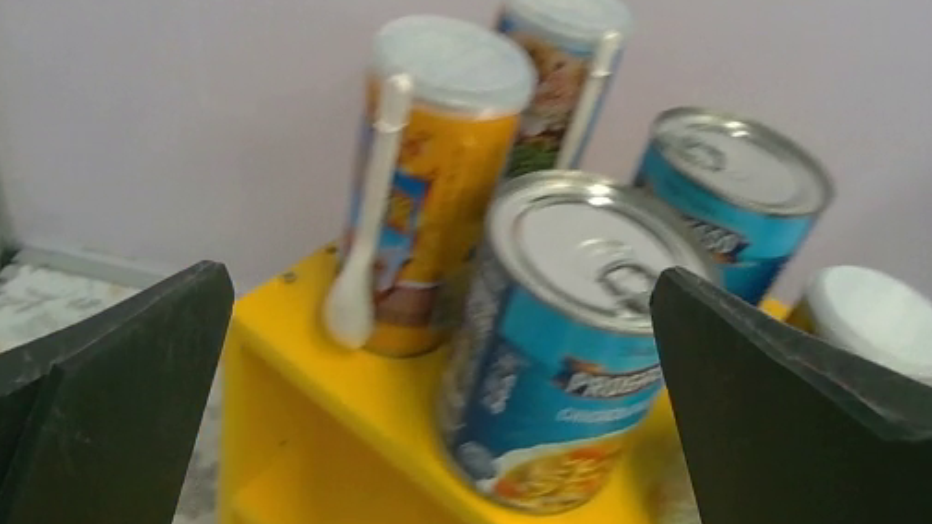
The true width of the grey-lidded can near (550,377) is 7.4 centimetres.
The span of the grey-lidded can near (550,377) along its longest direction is 13.3 centimetres.
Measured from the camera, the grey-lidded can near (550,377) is 24.1 centimetres away.
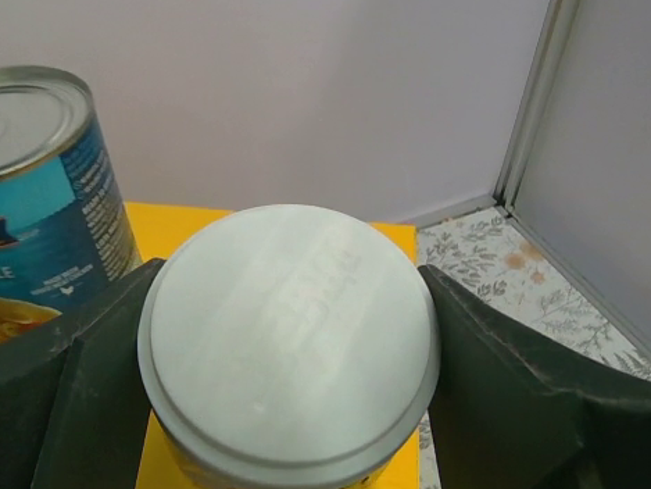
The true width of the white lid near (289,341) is 6.3 centimetres.
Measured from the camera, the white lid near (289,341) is 11.1 centimetres away.
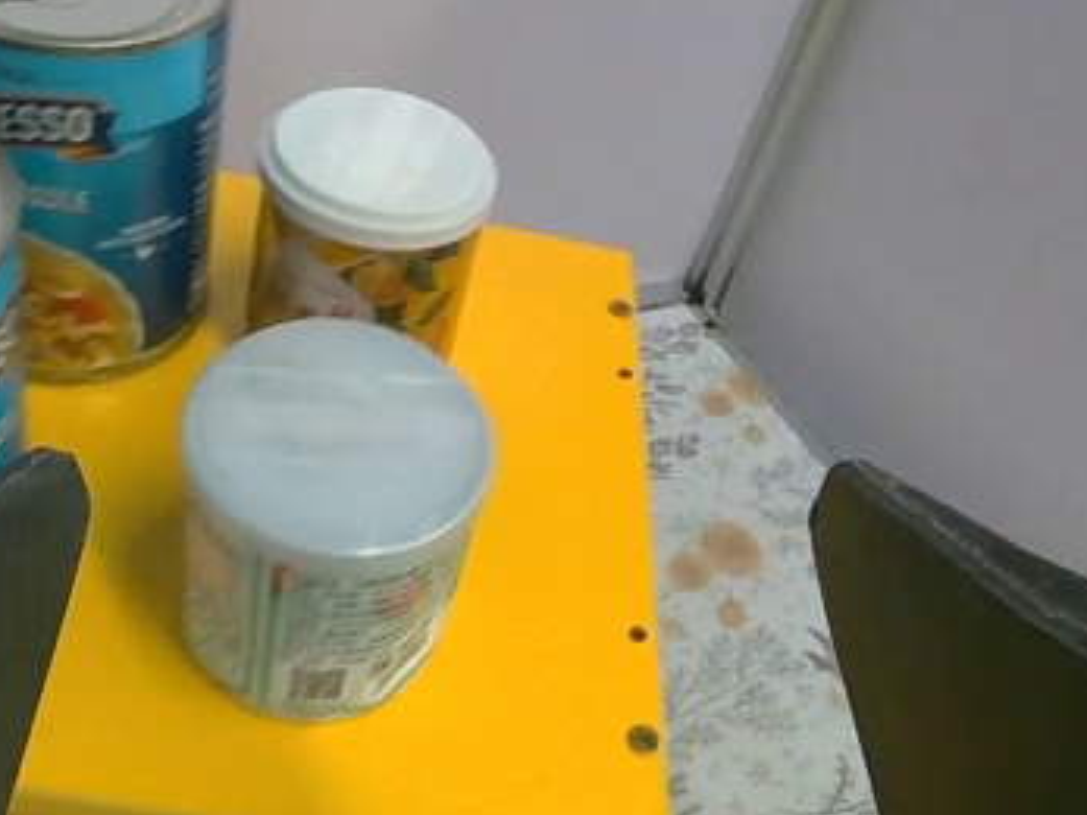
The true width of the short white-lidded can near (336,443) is 6.0 centimetres.
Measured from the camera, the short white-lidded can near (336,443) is 26.2 centimetres away.
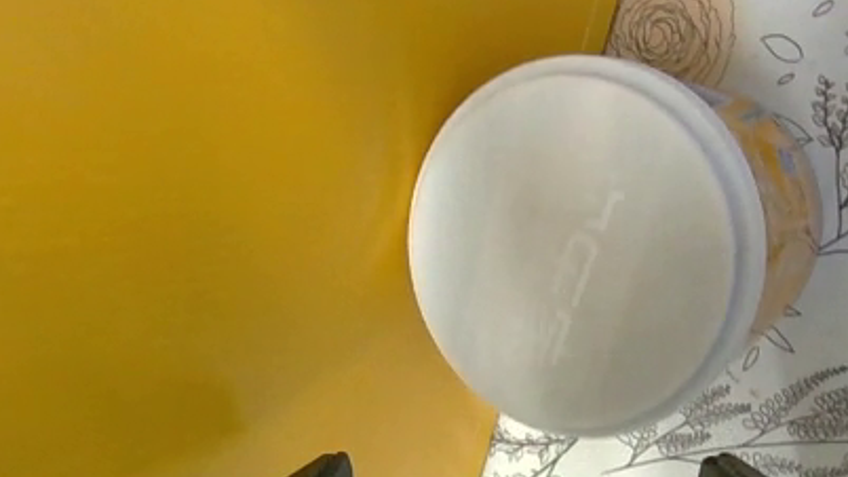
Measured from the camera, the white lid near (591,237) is 13.9 centimetres away.
